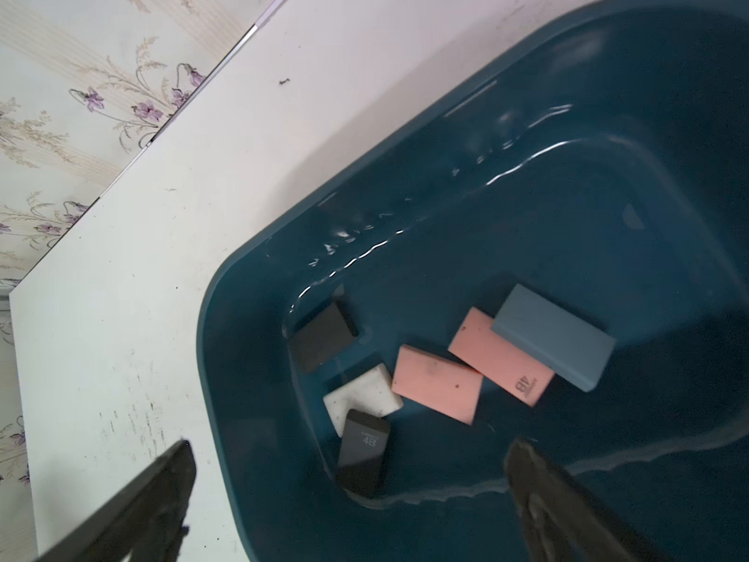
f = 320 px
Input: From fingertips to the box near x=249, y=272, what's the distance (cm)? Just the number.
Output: 10.9
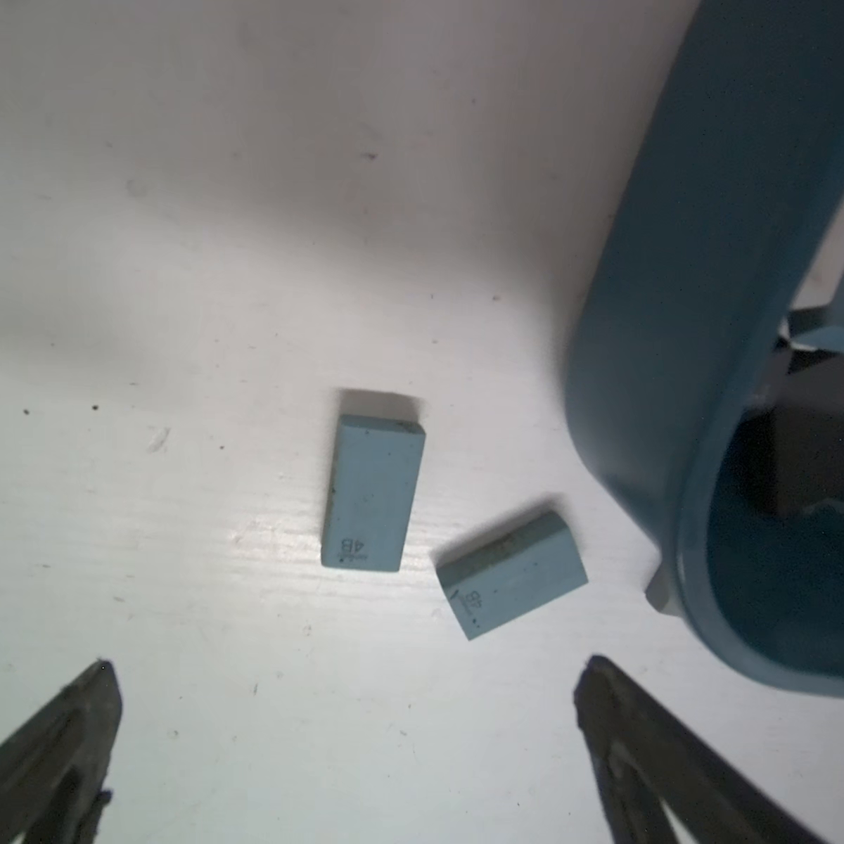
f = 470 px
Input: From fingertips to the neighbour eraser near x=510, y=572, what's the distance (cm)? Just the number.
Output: 7.6
